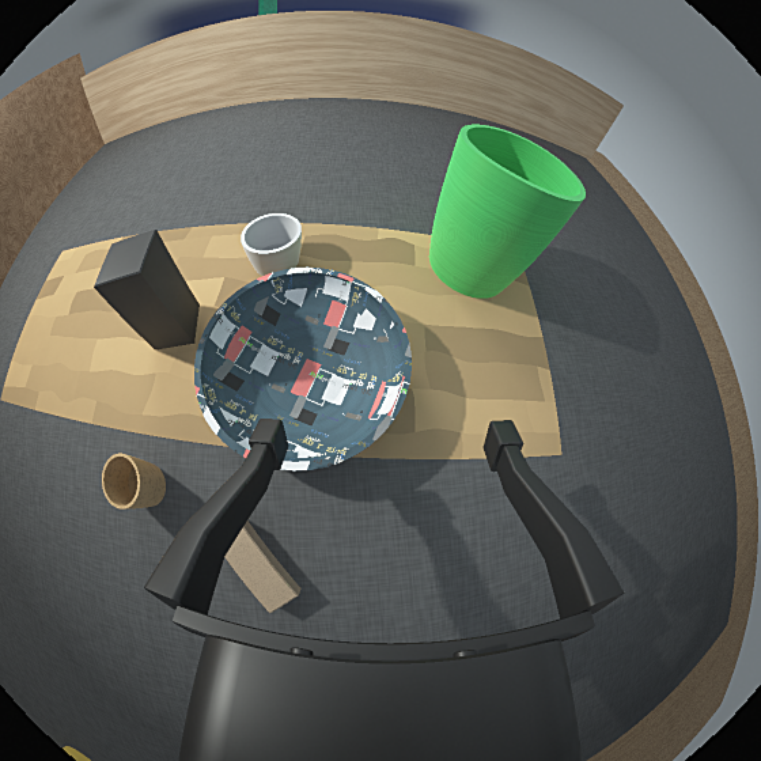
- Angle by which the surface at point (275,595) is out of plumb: 90°
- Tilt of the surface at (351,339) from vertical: 65°
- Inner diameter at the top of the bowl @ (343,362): 12.0 centimeters
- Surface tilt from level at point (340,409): 22°
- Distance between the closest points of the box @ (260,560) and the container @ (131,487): 4.7 centimeters
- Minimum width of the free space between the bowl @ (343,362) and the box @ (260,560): 3.8 centimeters
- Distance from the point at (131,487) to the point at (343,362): 17.1 centimeters
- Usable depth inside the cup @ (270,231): 2.9 centimeters
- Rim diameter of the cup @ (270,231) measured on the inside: 4.1 centimeters
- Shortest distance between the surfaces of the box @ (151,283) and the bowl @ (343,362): 2.4 centimeters
